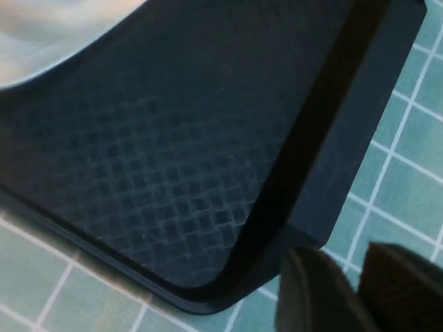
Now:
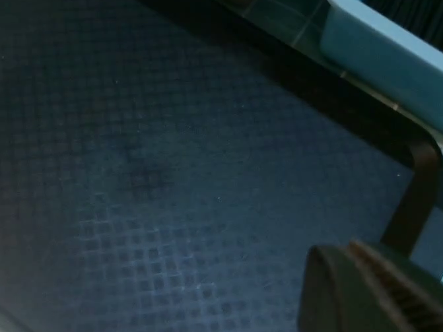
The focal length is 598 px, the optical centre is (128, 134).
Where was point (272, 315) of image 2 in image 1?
[223, 123]
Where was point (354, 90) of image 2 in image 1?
out of view
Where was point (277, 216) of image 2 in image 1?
[225, 20]
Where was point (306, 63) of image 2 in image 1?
out of view
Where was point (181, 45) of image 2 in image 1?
out of view
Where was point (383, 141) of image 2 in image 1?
out of view
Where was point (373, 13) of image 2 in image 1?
out of view
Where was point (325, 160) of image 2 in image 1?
out of view
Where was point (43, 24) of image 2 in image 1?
out of view
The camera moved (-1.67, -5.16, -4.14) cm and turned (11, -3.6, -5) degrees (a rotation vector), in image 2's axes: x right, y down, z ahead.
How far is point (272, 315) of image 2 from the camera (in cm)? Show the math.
In image 1: (223, 123)
Lens distortion: small
Corrected for the turn = (223, 123) rotated by (-11, 3.6, 5) degrees = (259, 250)
Parallax in y = 250 - 315 = -65 px
Pixels from centre = 250 - 134 = 116 px
Depth = (focal length * move down - pixels from centre * move ahead) / parallax = (598 * (-5.16) - 116 * (-4.14)) / (-65) = (-3085.68 - (-480.24)) / (-65) = -2605.44 / (-65) = 40.1 cm
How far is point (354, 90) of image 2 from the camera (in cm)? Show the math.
In image 1: out of view, so can't triangulate
Depth ≈ 47.6 cm
